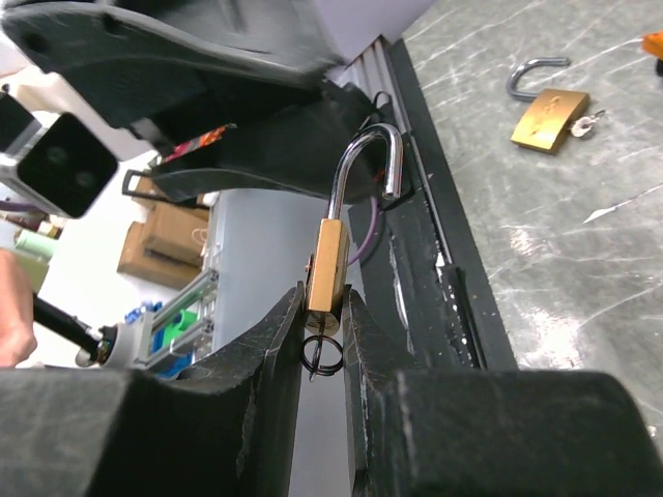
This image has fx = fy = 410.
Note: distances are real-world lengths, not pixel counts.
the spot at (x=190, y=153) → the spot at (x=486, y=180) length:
35.9 centimeters.
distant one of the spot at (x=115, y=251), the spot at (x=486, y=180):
The spot at (x=115, y=251).
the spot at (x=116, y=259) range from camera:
245.7 centimeters.
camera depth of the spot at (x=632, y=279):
32.5 centimeters.
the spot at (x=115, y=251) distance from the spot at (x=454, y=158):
247.9 centimeters.
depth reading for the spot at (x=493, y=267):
41.7 centimeters.
